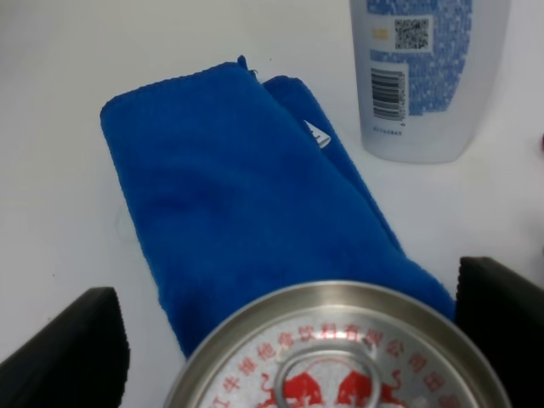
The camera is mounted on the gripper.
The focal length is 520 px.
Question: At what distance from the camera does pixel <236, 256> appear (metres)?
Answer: 0.166 metres from the camera.

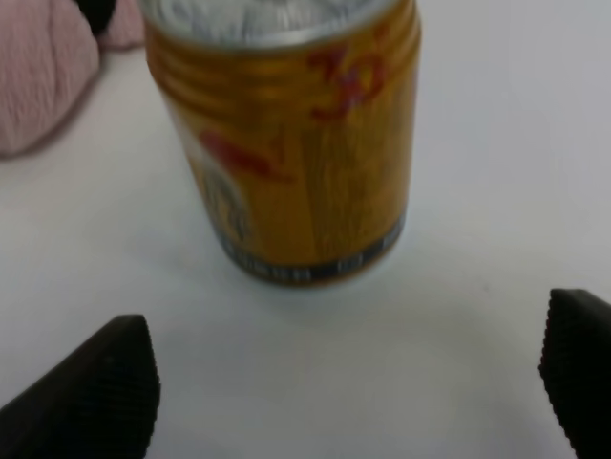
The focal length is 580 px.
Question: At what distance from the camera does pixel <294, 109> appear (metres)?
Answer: 0.115 metres from the camera.

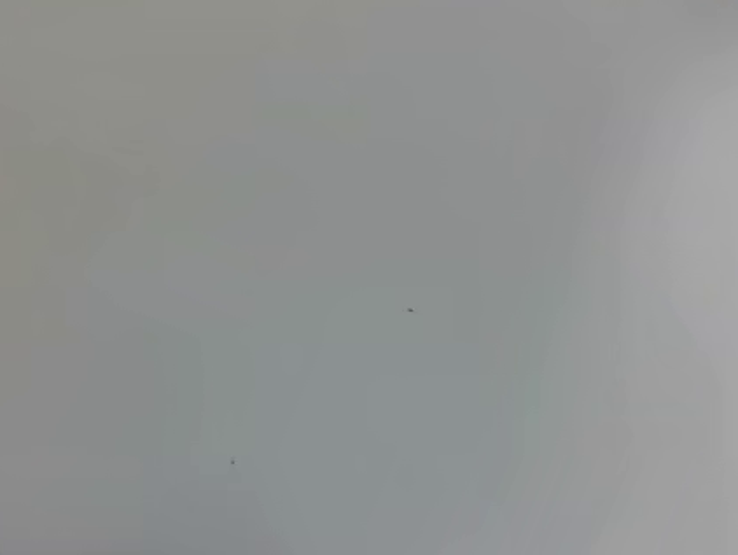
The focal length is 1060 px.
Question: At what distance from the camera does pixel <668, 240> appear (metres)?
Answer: 0.469 metres from the camera.

